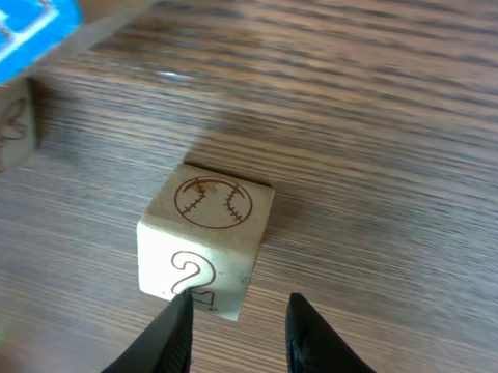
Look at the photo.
distance from the circle @ (213,200) to the cube @ (203,221)?
=> Taking depth into account, the circle @ (213,200) and the cube @ (203,221) are 0.8 centimeters apart.
Is the circle's width bigger than 1 centimeter? (yes/no)
=> Yes
For this image, determine the depth of the circle.
=> From the look of it, the circle is 9.4 centimeters from the camera.
